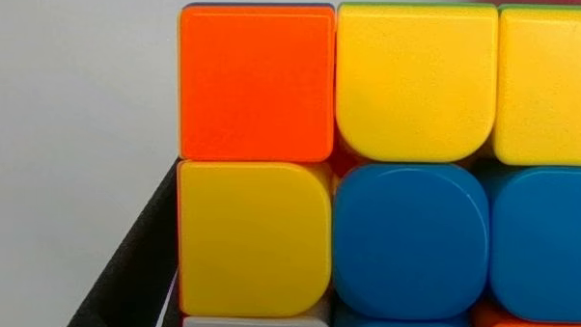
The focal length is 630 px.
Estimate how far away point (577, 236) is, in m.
0.082
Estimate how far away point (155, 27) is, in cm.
33.2
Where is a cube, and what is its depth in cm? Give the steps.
Location: (396, 122)
Endpoints: (415, 161), (417, 5)
Size in pixels = sqrt((417 - 415)**2 + (161 - 5)**2) = 156 px
Physical size ~ 2.0 cm
Depth = focal length * physical size / size in pixels = 630 * 2.0 / 156 = 8.1 cm
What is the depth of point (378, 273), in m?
0.084
